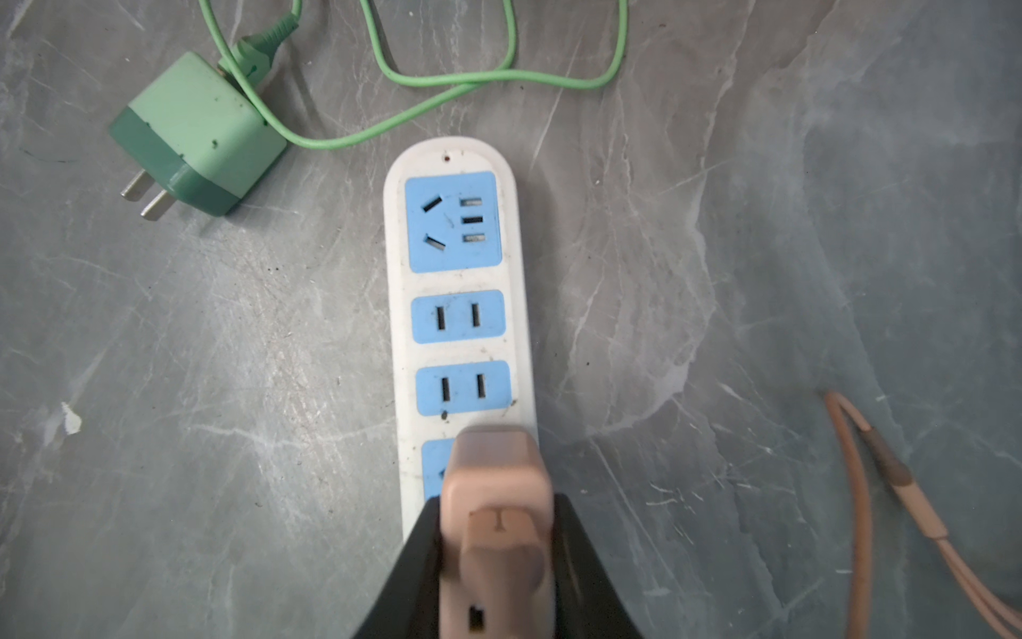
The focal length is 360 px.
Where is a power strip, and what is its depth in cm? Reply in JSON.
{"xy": [458, 332], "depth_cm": 13.0}
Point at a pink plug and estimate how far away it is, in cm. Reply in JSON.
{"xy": [497, 470], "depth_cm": 8.1}
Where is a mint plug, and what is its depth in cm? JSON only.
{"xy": [194, 133], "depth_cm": 13.7}
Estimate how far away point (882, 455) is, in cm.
15.3
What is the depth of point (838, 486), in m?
0.157
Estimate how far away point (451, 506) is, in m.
0.079
